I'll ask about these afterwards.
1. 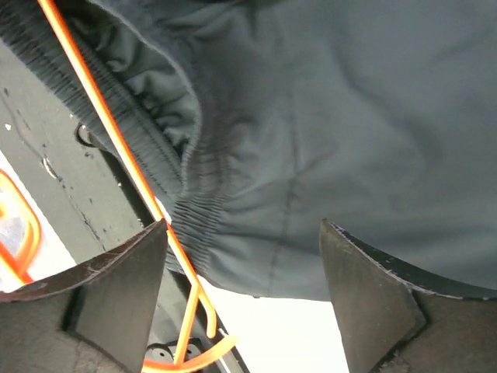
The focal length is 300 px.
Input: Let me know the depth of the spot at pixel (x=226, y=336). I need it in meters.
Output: 0.324 m, roughly.
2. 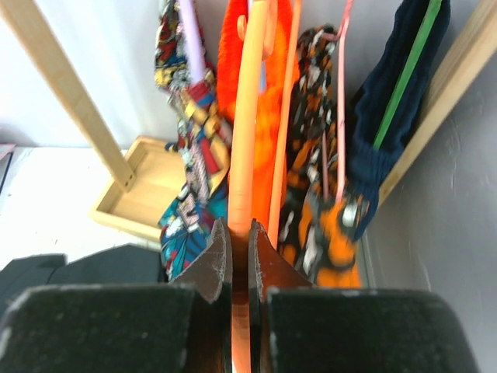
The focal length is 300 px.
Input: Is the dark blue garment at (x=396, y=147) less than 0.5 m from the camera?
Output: Yes.
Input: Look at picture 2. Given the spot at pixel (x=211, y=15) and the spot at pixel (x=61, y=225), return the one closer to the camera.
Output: The spot at pixel (x=211, y=15) is nearer.
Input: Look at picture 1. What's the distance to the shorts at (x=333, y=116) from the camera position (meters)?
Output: It's about 0.211 m away.
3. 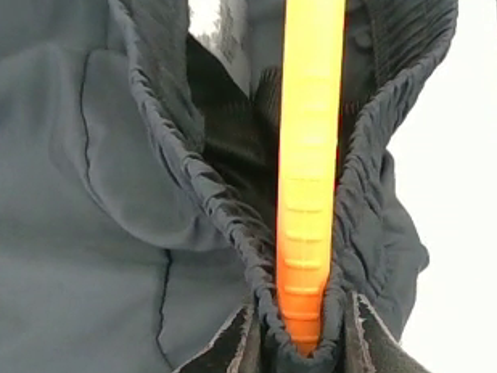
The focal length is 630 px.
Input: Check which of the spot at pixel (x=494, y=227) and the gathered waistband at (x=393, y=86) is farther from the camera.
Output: My answer is the spot at pixel (x=494, y=227).
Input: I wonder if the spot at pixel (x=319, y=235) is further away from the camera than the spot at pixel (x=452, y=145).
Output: No.
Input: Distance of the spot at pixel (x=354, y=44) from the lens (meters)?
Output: Roughly 0.199 m.
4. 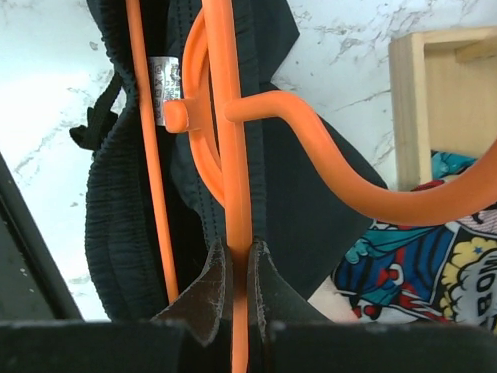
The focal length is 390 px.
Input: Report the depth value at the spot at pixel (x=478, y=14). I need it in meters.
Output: I'd say 0.524 m.
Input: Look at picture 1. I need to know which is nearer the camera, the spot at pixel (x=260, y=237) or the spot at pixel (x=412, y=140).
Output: The spot at pixel (x=412, y=140) is closer.
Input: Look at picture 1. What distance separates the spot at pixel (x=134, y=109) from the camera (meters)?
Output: Its depth is about 0.223 m.
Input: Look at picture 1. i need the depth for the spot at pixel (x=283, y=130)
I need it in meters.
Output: Around 0.225 m.
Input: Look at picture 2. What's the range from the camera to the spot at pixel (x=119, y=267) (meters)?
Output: It's 0.610 m away.
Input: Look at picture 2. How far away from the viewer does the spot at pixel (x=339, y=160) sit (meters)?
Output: Roughly 0.233 m from the viewpoint.
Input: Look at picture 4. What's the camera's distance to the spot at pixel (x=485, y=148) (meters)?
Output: About 0.538 m.
